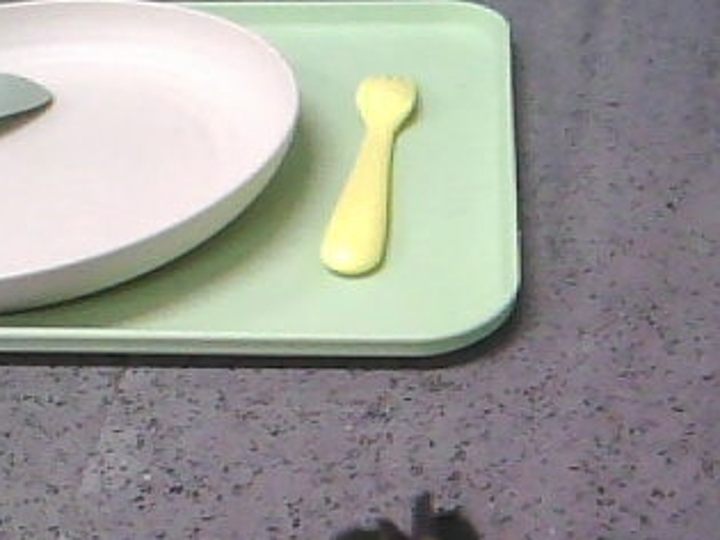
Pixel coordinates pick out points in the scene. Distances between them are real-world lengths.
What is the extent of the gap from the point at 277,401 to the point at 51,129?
0.669 feet

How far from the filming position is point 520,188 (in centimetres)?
44.2

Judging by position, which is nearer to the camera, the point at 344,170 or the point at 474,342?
the point at 474,342

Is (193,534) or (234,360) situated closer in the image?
(193,534)

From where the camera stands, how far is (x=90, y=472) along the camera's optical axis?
329 millimetres

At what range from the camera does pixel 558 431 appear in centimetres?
33.0

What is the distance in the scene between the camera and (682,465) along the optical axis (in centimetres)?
31.6

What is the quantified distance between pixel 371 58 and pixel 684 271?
209 millimetres

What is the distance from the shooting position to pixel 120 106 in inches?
19.89

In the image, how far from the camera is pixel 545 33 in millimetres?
560

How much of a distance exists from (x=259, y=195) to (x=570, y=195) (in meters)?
0.122

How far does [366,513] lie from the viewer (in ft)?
1.015

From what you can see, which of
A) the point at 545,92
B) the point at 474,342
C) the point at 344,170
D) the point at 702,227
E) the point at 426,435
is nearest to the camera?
the point at 426,435

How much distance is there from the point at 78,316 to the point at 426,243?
0.410 feet

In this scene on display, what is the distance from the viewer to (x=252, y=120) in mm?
477

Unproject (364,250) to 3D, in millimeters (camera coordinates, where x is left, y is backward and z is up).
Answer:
(-2, -402, 7)

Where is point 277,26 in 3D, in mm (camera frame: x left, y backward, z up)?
(41, -573, 123)

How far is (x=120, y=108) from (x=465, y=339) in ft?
0.740

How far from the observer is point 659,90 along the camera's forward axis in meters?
0.504

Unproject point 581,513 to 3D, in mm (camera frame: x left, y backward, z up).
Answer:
(-61, -305, -66)

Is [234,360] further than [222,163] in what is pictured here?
No

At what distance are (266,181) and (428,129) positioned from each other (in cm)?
9.4

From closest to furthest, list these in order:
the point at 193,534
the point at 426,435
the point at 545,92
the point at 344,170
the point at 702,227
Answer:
the point at 193,534
the point at 426,435
the point at 702,227
the point at 344,170
the point at 545,92
